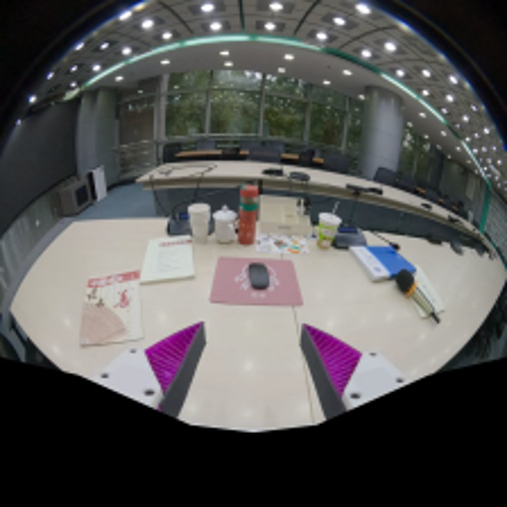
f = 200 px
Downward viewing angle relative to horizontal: 35 deg
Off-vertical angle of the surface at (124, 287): 90 deg
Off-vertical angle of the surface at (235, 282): 90 deg
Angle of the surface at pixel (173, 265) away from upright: 89 deg
